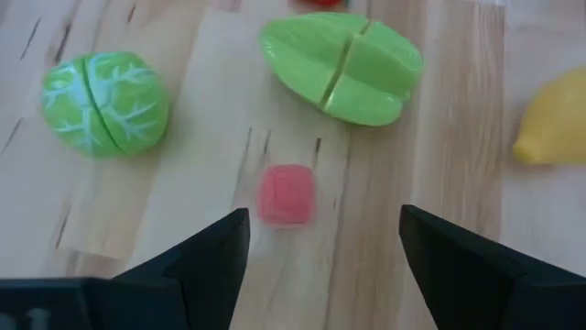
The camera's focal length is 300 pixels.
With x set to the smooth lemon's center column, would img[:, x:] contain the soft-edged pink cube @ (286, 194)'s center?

no

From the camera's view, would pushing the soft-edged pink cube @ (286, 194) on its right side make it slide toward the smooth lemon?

no

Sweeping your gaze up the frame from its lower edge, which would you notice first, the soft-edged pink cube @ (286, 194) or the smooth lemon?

the soft-edged pink cube

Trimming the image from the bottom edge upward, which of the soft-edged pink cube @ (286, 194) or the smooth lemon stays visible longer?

the smooth lemon

